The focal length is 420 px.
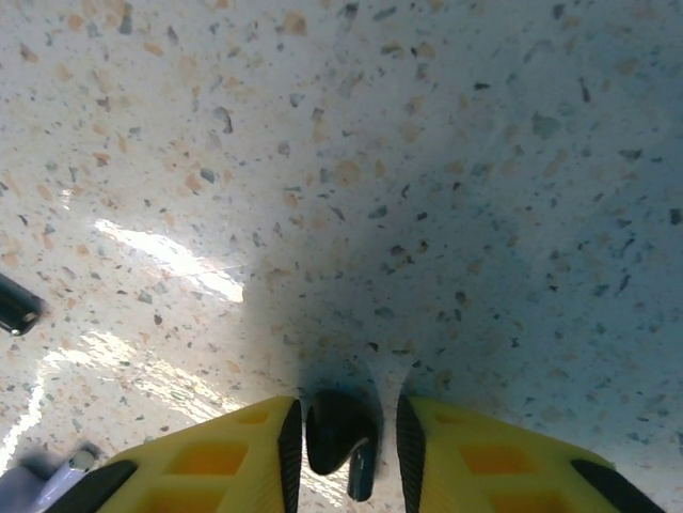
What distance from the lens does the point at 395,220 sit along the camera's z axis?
76 mm

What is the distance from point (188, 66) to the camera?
7.0 cm

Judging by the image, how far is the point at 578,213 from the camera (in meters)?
0.071

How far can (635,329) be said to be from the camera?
0.256 ft

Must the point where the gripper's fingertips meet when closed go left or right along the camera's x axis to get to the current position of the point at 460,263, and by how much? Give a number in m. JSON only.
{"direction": "right", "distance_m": 0.020}

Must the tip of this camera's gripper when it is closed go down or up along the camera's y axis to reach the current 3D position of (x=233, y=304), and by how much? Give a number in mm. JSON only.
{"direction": "up", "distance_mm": 26}

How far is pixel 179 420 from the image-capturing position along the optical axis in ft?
0.333

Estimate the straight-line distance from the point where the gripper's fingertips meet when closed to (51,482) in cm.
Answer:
8.4

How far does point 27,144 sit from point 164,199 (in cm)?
2.8

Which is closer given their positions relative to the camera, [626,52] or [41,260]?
[626,52]

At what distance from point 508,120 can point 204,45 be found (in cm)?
5.1

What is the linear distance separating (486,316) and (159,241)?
0.066 m

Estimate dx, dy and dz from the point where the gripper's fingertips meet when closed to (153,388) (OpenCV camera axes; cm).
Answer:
(-4.7, -0.4, 0.6)

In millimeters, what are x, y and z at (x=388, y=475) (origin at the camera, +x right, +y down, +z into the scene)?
(11, 51, 100)

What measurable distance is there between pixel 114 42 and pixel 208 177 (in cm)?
2.7

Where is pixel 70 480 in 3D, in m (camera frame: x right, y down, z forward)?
(-0.071, 0.058, 0.108)

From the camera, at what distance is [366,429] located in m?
0.089

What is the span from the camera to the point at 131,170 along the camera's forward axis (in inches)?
3.08

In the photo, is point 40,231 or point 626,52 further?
point 40,231

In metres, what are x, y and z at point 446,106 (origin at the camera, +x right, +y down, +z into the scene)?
(0.017, -0.025, 0.067)

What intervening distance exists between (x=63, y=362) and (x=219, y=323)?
0.143ft

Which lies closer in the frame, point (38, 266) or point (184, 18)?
point (184, 18)

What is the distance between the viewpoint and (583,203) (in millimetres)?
70

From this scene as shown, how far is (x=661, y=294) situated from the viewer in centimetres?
7.5

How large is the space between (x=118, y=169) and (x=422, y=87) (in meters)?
0.057
